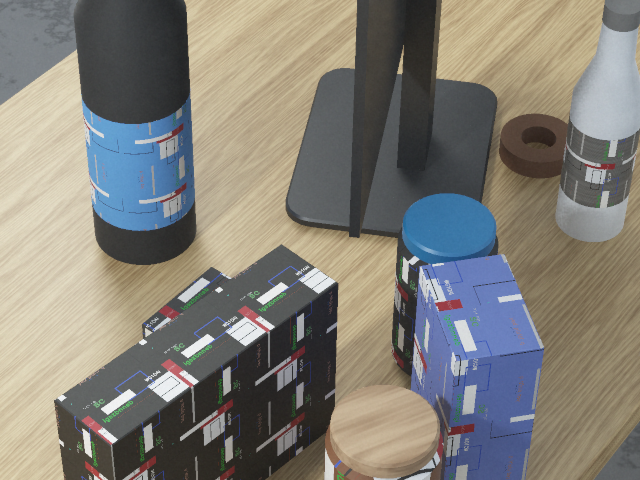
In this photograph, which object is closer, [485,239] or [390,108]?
[485,239]

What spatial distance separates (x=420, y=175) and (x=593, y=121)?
193mm

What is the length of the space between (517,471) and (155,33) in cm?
42.9

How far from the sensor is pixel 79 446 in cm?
121.3

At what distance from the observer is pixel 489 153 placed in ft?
5.361

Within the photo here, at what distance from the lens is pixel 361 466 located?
3.970 ft

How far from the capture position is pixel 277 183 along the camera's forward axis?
1.606m

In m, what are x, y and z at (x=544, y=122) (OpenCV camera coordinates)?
(0.206, -0.108, 1.644)

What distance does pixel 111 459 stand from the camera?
1185mm

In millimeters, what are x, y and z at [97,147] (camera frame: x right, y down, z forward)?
(-180, -75, 1453)

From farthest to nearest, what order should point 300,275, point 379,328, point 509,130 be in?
point 509,130
point 379,328
point 300,275

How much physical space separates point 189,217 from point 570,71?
17.04 inches

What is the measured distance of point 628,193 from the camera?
1540 millimetres

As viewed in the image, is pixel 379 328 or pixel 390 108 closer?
pixel 379 328

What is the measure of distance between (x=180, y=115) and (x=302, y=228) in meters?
0.180

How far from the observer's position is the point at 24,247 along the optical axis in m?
1.540

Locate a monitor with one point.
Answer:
[409, 149]

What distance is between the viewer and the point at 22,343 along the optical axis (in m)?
1.458
